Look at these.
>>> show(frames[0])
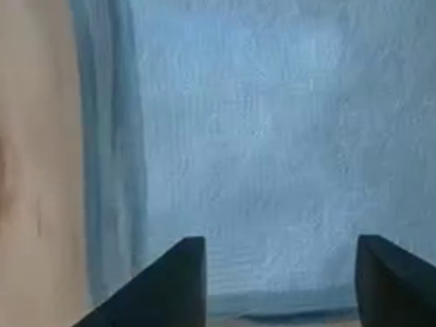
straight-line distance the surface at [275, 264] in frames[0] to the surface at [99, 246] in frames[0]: 6 cm
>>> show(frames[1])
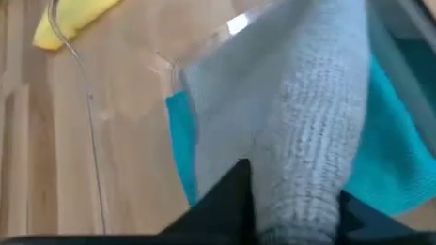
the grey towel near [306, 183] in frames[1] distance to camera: 7 cm
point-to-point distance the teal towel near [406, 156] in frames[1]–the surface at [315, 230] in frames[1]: 12 cm
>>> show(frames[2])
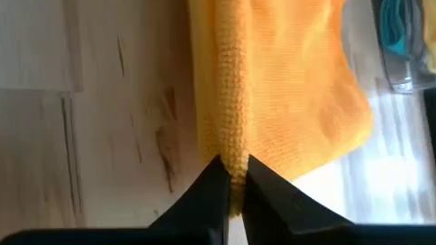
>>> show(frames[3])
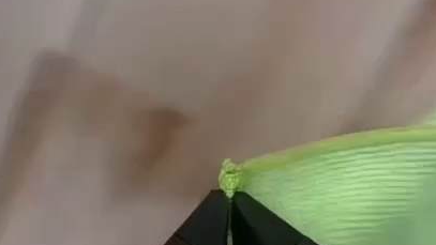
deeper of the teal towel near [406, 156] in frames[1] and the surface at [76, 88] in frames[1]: the surface at [76, 88] in frames[1]
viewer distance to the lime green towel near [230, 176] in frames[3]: 11 cm
